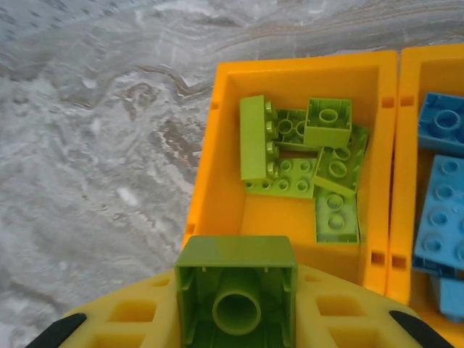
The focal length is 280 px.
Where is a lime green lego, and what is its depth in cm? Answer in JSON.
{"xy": [235, 280], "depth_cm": 7.6}
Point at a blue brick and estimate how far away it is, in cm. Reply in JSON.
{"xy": [442, 112], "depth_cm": 17.6}
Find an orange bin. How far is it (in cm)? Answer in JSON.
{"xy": [363, 77], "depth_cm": 18.1}
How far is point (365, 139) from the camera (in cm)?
21.4
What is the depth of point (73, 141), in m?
0.37
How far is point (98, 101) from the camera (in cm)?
36.6
